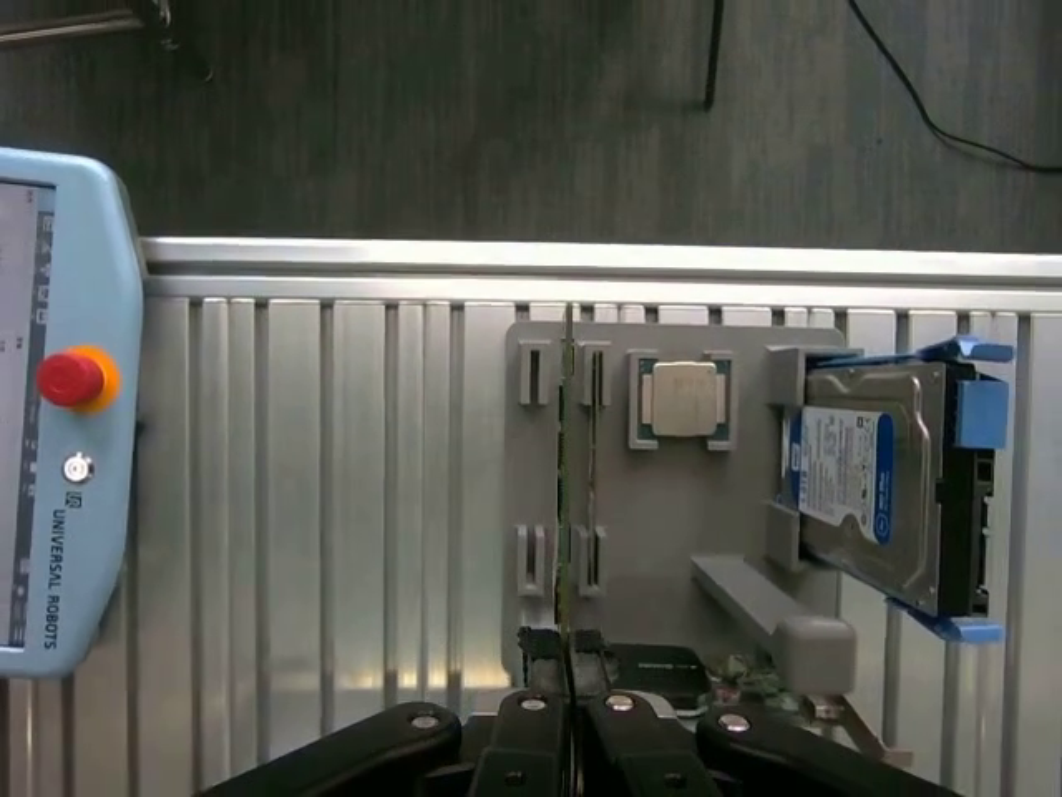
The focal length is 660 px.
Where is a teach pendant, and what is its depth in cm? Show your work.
Position in the image: (60, 417)
Edges: (72, 156), (72, 668)
Size in the image = 668 - 156 = 512 px
Actual size ≈ 28.8 cm
Depth = focal length * actual size / size in the image = 660 * 28.8 / 512 = 37.1 cm
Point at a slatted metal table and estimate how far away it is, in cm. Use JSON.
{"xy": [331, 500], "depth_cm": 40.0}
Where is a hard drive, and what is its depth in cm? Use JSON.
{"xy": [872, 482], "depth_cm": 29.7}
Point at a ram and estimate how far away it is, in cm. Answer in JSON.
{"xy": [568, 482], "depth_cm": 39.2}
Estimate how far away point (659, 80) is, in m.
1.237
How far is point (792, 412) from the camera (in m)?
0.379
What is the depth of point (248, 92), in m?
1.196
